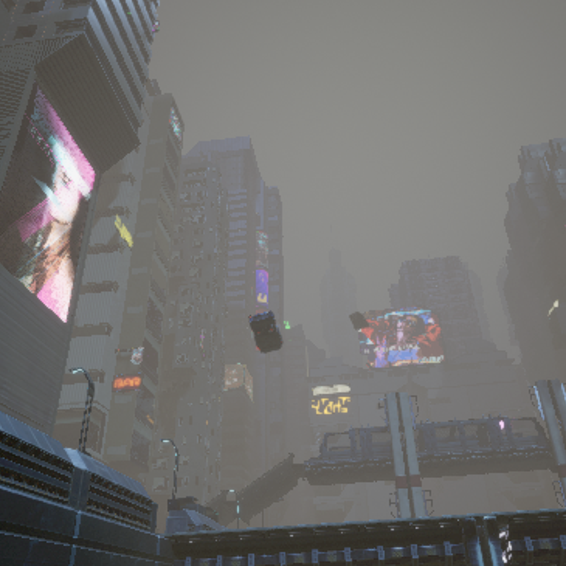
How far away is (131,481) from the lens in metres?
19.0

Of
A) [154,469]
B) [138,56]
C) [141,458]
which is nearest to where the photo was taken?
[138,56]

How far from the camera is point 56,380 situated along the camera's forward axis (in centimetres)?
3284

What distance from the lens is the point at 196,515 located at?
25.5 metres

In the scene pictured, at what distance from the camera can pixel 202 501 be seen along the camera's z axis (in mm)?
65681

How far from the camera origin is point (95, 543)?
14375 millimetres

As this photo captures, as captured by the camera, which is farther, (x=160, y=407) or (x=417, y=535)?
(x=160, y=407)

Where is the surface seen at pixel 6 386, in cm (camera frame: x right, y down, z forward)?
(-1548, 611, 2820)

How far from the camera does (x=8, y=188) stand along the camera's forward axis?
49664 millimetres

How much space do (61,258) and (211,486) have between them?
4616 cm

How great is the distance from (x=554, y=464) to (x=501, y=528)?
85.2ft

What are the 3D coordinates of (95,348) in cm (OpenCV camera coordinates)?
(-2134, 799, 5748)

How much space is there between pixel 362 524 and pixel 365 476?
27774mm

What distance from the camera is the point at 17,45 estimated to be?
38788 millimetres

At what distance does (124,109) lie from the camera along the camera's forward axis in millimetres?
44379

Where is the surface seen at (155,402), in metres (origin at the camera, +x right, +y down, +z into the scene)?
(-16.00, 15.55, 61.96)

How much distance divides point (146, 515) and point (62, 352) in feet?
60.7

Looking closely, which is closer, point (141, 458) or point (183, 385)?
point (141, 458)

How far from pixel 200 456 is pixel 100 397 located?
20.5 metres

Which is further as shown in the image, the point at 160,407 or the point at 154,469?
the point at 160,407

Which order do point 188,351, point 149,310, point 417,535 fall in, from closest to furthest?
point 417,535 → point 149,310 → point 188,351

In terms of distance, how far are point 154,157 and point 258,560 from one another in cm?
6916

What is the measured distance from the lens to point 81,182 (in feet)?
144
